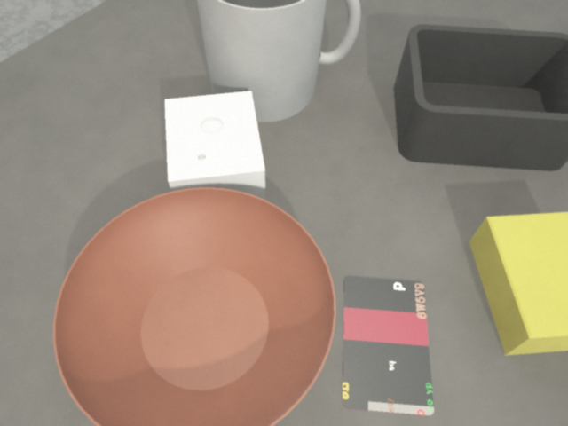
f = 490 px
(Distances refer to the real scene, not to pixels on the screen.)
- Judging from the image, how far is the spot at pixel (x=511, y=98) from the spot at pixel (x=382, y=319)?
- ~24 cm.
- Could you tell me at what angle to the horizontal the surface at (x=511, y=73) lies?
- ~90 deg.
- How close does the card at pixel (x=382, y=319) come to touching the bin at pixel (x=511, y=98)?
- ~10 cm.
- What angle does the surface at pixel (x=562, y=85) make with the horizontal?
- ~90 deg.
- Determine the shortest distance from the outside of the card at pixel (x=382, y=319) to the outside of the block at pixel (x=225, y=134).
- ~8 cm.
